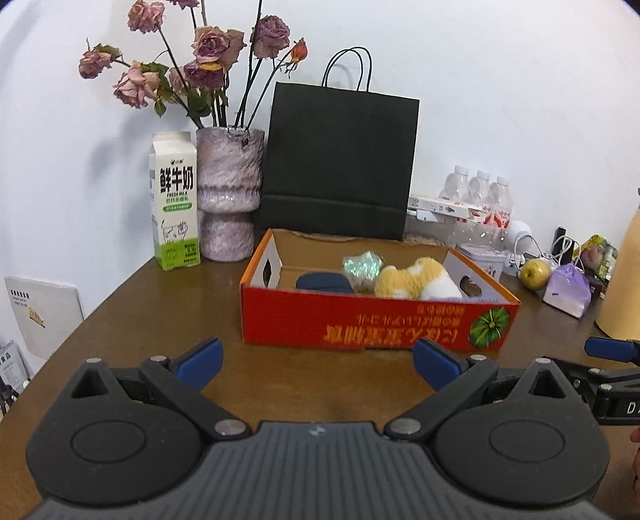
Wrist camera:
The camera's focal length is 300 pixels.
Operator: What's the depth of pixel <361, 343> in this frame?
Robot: 315mm
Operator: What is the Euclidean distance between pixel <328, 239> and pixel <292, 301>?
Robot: 233mm
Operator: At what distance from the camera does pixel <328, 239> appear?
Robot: 505mm
